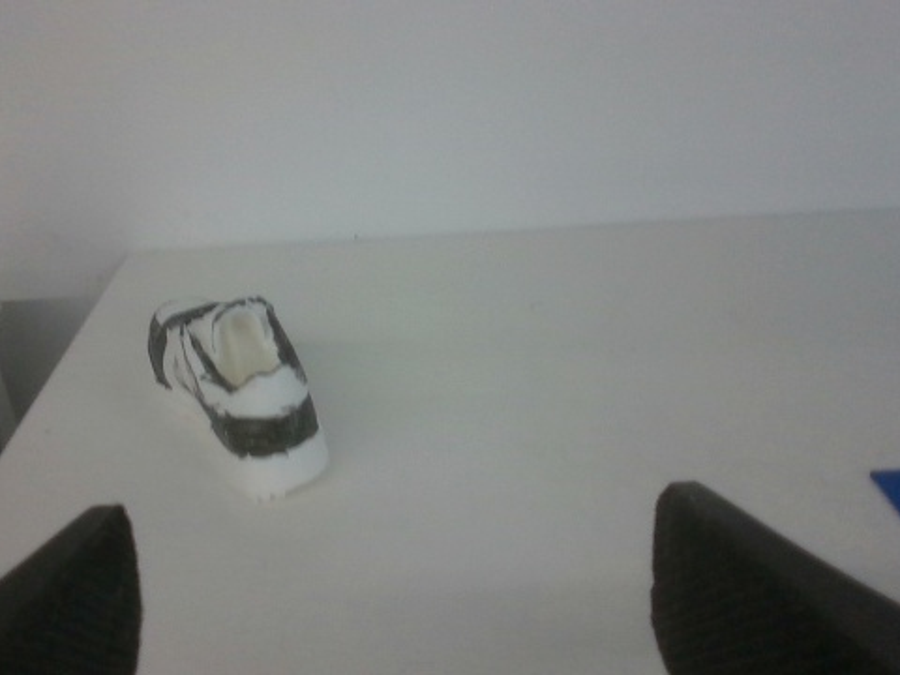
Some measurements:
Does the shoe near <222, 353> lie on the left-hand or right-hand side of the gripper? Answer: left
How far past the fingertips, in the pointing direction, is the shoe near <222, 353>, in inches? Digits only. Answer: 10.1
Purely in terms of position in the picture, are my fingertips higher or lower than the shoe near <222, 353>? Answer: lower
